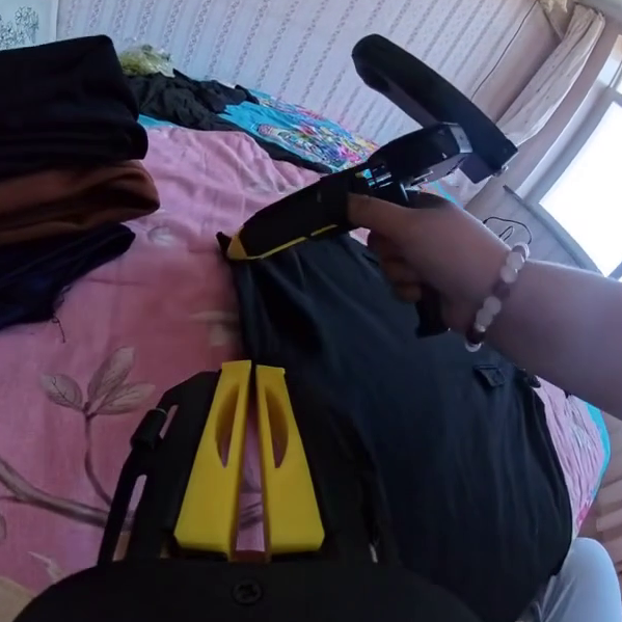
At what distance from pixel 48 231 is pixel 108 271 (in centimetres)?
5.9

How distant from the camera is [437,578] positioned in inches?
5.62

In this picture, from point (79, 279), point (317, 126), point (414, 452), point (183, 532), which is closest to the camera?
point (183, 532)

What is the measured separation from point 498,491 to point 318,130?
1.175 metres

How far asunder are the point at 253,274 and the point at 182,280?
2.24 inches

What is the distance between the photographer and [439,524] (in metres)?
0.173

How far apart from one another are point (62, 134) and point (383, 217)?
0.199 metres

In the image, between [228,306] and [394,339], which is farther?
[394,339]

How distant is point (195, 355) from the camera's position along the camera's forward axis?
16.6 cm

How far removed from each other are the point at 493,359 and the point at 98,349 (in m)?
0.473

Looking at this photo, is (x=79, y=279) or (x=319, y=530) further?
(x=79, y=279)

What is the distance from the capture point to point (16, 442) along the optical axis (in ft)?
0.263

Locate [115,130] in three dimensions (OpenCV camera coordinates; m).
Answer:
(-0.118, -0.125, 0.145)

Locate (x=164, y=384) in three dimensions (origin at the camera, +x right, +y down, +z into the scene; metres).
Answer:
(-0.080, 0.039, 0.143)

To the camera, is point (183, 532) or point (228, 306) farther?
point (228, 306)

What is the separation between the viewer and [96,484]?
9.1 cm

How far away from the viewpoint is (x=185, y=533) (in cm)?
4.9

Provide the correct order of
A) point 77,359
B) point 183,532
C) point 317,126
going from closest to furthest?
point 183,532 < point 77,359 < point 317,126

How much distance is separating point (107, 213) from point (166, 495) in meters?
0.216

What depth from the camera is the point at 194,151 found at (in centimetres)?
39.0

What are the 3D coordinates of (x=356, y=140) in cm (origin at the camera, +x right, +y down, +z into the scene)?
(23.0, -78.2, 124.8)

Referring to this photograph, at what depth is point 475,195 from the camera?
1866mm

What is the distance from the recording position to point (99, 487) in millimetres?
91
